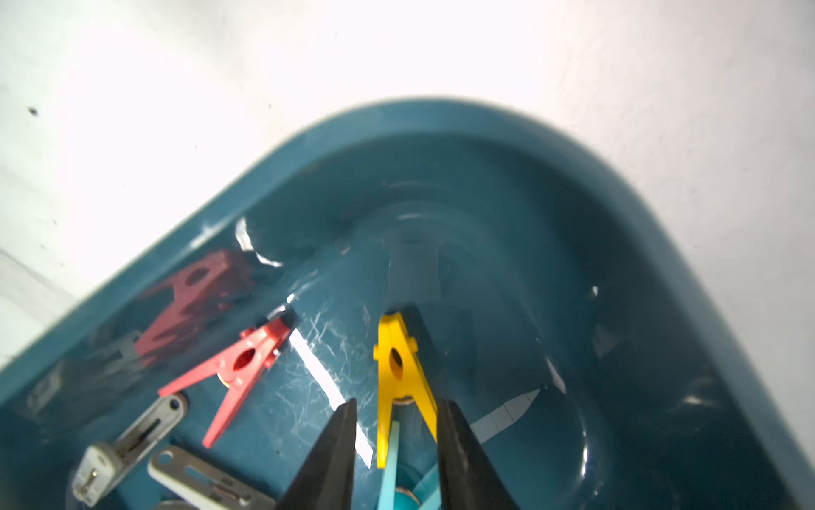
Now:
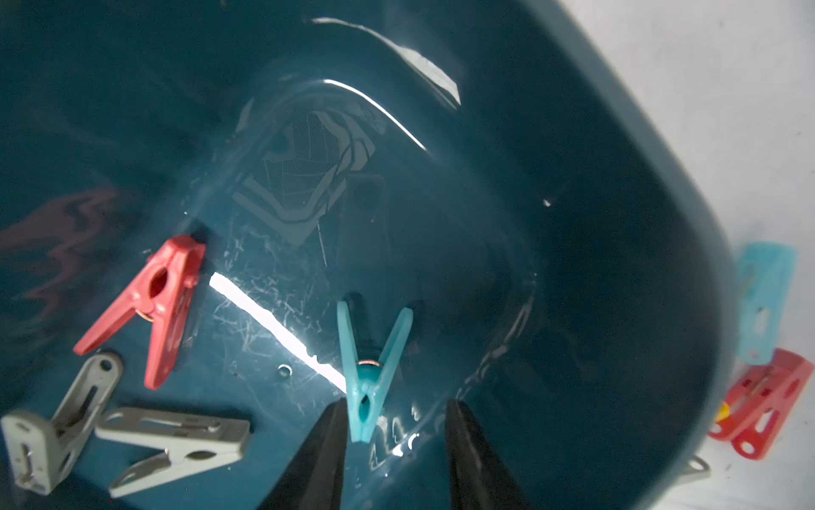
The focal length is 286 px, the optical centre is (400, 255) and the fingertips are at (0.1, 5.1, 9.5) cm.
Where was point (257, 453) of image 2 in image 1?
out of view
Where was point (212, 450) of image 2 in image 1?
out of view
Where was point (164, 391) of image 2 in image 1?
[212, 444]
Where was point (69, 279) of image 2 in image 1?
[176, 340]
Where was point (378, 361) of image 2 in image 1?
[414, 492]
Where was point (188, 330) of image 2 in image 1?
[250, 397]
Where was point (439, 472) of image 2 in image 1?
out of view
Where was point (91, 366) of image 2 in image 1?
[163, 402]
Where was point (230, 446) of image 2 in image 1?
out of view
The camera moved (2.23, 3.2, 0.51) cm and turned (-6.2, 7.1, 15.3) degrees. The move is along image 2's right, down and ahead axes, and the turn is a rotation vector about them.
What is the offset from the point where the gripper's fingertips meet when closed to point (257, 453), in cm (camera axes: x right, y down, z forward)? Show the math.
In image 1: out of view, so can't triangulate
Depth ≈ 12.5 cm
Right of the camera ≈ -6.3 cm
Down from the camera ≈ 8.1 cm
From the fingertips = (right, down, depth) − fingertips = (-6.3, 8.1, 12.5) − (0.1, 5.1, 9.5) = (-6.4, 3.0, 3.0) cm
Would closing now pinch that exact spot? no
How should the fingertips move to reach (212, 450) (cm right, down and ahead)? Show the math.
In image 1: out of view, so can't triangulate
Depth ≈ 11.4 cm
Right of the camera ≈ -7.5 cm
Down from the camera ≈ 7.3 cm
From the fingertips = (right, down, depth) − fingertips = (-7.5, 7.3, 11.4) − (0.1, 5.1, 9.5) = (-7.6, 2.2, 1.9) cm
Would closing now pinch that exact spot? no
